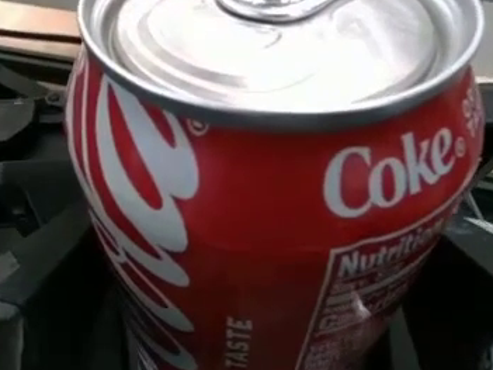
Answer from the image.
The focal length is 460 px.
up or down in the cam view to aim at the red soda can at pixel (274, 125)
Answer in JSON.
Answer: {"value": "up"}
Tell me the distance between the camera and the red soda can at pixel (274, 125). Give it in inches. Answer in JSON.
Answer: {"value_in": 2.0}
